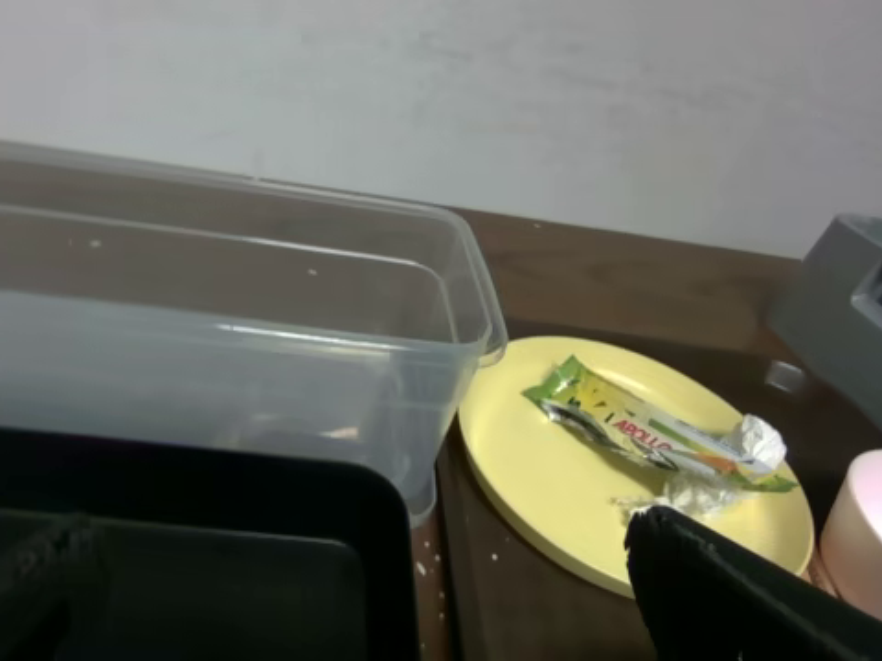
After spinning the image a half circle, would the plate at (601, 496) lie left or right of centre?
left
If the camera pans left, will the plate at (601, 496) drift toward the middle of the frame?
no
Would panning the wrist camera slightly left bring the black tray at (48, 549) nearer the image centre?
yes
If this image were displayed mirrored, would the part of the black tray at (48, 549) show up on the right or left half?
right
